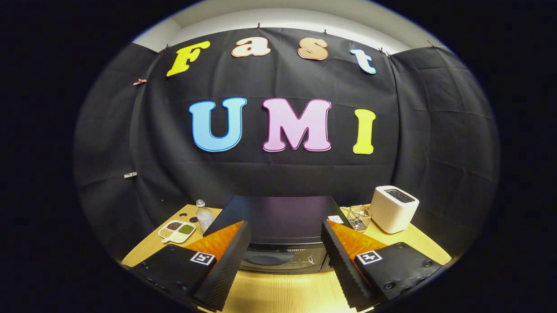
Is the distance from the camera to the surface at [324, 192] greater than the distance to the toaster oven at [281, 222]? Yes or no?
yes
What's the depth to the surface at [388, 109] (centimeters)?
75.7
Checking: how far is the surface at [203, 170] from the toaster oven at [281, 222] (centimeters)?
61.1
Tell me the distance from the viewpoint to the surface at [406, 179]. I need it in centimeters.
77.2
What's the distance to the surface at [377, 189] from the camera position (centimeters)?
51.8
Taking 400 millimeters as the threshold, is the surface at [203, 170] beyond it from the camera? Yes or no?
yes
